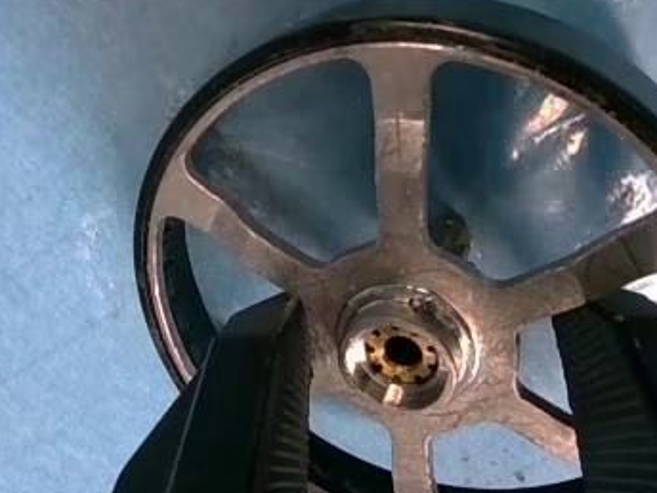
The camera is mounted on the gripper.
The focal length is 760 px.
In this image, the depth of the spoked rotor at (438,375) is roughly 4.0 in.
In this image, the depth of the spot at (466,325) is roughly 3.9 in.
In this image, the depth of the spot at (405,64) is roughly 3.6 in.
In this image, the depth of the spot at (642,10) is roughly 3.9 in.
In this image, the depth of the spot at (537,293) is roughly 3.8 in.
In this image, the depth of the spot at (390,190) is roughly 3.8 in.
